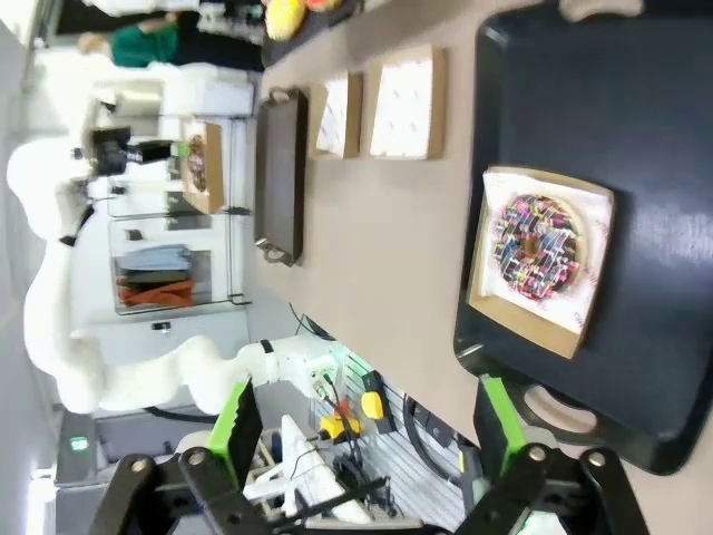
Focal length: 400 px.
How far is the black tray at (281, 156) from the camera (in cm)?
93.6
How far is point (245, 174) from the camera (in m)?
3.975
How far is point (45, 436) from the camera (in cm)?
294.7
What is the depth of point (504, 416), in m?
0.106
